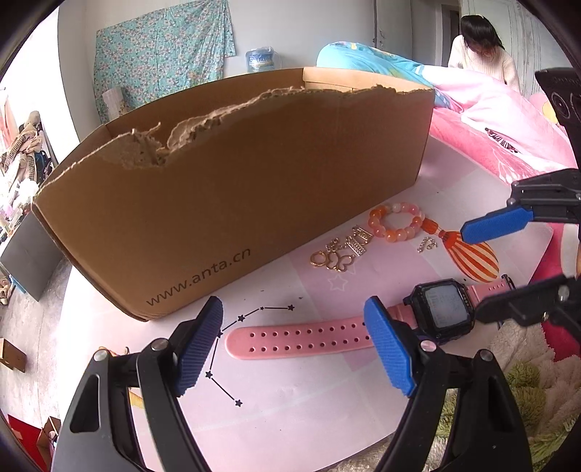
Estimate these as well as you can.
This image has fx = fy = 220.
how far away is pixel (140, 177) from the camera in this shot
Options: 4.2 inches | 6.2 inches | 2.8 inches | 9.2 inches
2.8 inches

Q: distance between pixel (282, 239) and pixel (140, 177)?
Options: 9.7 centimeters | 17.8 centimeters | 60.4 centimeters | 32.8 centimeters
9.7 centimeters

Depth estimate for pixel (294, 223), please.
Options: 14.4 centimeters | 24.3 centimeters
14.4 centimeters

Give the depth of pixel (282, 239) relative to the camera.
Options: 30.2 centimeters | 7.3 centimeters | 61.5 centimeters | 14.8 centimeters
14.8 centimeters

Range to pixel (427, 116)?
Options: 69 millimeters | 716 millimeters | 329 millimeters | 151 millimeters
151 millimeters

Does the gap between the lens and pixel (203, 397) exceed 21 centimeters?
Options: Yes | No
No

